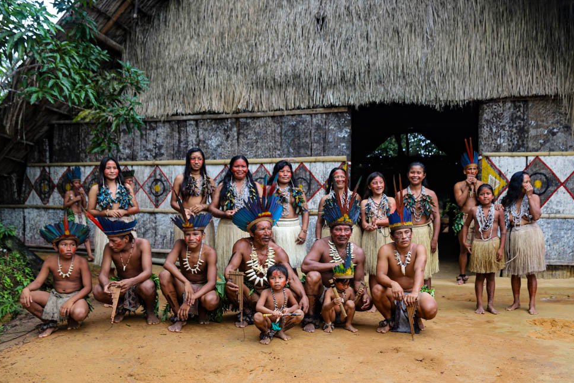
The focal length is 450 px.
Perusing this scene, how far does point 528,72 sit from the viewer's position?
595 cm

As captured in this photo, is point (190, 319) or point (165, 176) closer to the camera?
point (190, 319)

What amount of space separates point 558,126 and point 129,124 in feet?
19.2

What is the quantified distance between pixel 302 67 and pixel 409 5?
175cm

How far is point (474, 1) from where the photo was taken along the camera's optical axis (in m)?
6.12

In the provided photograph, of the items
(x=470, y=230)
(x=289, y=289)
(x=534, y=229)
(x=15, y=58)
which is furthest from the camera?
(x=470, y=230)

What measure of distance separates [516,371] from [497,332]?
93 centimetres

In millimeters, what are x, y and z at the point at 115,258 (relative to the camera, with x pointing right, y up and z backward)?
(-1523, -598, -4060)

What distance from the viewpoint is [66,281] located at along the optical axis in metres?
3.97

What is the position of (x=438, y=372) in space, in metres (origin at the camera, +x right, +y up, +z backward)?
(0.98, -1.17, -2.93)

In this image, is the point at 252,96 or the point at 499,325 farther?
the point at 252,96

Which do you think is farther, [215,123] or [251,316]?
[215,123]

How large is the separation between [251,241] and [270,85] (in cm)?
343

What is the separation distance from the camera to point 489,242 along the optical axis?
4.53 m

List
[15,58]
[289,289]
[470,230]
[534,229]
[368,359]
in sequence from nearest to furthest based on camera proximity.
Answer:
[368,359] < [289,289] < [534,229] < [15,58] < [470,230]

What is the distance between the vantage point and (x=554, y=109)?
5979 mm

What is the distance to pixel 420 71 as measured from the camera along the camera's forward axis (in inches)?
246

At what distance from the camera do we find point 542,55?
5.91 m

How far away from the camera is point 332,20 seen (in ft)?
21.5

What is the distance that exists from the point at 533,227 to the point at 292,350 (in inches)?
113

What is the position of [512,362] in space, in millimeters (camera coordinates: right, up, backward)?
(1560, -1183, -3102)

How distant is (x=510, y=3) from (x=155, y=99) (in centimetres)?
541

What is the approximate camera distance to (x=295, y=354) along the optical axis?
329 cm
